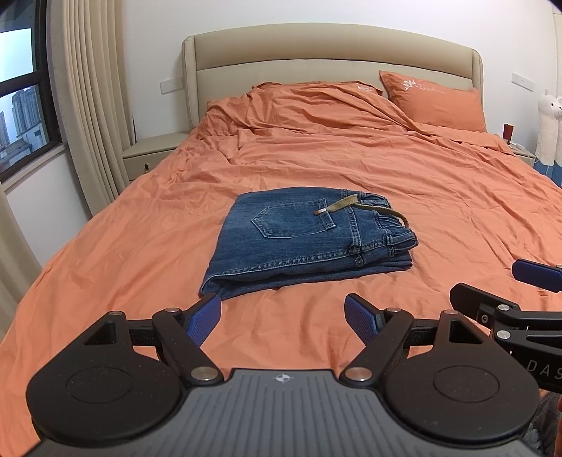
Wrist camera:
### is the spot at pixel (147, 262) more distant from the lens than the spot at pixel (425, 305)
Yes or no?
yes

### Depth estimate for the spot at pixel (154, 46), please.
122.3cm

### Distance from the spot at pixel (425, 305) to the spot at pixel (324, 18)?
159.7cm

### Of the spot at pixel (118, 211) and the spot at pixel (324, 18), which lies nearer to the camera?
the spot at pixel (118, 211)

### From the spot at pixel (381, 214), how far is the spot at pixel (308, 52)?
124.2cm

